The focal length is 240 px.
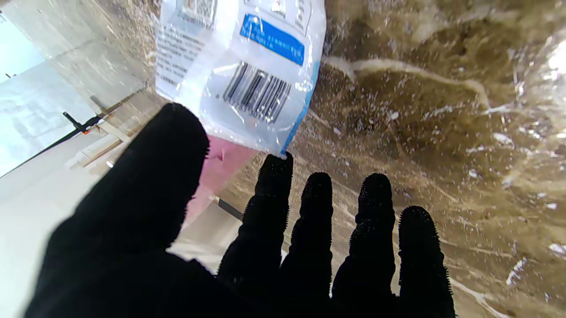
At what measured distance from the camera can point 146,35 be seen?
22.6cm

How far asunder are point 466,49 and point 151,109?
39.5cm

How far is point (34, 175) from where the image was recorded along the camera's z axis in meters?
0.808

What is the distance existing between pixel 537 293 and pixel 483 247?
0.051 metres

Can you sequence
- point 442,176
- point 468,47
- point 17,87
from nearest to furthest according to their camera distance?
point 468,47
point 442,176
point 17,87

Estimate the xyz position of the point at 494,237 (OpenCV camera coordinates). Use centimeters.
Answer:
(13.1, 4.7, 15.1)

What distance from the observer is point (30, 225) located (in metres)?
0.690

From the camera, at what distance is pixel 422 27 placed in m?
0.096

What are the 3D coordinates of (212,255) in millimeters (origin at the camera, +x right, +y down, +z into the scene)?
(-183, 227, 594)

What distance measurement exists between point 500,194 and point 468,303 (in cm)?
16.6

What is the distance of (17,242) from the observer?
2.167ft

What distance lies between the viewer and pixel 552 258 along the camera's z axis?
0.136 metres

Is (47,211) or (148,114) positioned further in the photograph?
(47,211)

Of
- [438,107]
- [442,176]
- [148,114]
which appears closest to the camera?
[438,107]

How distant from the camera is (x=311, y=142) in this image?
7.61 inches

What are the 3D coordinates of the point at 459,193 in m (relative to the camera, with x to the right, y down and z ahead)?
(0.103, 0.018, 0.143)

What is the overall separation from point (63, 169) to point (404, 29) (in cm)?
108.8

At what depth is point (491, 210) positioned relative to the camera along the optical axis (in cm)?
13.8

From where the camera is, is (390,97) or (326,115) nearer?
(390,97)

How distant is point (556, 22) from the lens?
73 mm

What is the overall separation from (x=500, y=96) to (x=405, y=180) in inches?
3.01

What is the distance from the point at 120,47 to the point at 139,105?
0.137 metres
